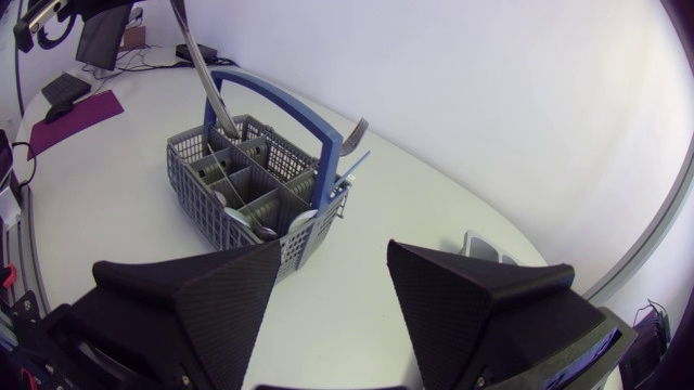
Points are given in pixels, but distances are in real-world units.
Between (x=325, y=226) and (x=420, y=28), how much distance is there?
58.9cm

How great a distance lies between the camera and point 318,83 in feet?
2.616

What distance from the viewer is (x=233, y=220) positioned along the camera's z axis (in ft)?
0.715

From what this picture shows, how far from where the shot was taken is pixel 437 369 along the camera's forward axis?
60 millimetres

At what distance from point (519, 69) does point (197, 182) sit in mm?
731

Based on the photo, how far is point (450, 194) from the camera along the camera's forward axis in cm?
61.2

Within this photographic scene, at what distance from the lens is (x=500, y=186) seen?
2.040 ft

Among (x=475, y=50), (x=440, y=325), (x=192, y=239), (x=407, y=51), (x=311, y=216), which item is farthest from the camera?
(x=407, y=51)

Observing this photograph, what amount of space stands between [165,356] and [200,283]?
20mm

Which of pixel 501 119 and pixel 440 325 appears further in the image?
pixel 501 119

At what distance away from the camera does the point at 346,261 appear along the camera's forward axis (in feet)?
1.197

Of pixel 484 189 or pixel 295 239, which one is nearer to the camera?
pixel 295 239

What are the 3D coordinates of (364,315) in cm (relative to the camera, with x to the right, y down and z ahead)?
(3.8, 18.1, 29.9)

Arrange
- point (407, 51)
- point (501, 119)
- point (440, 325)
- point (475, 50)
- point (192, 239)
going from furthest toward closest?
point (407, 51), point (501, 119), point (475, 50), point (192, 239), point (440, 325)

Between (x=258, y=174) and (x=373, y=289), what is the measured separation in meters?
0.228

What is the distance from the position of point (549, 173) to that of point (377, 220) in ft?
1.804

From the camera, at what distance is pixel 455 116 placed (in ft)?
2.031

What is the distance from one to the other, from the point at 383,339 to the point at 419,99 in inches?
24.11

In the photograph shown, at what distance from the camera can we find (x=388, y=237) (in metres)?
0.428

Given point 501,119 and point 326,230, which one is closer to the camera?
point 326,230

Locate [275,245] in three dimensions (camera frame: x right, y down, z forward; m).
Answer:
(-0.027, 0.028, 0.104)

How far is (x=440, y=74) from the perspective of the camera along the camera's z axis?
1.933 ft

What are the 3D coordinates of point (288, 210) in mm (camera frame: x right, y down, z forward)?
(-56, 33, 283)
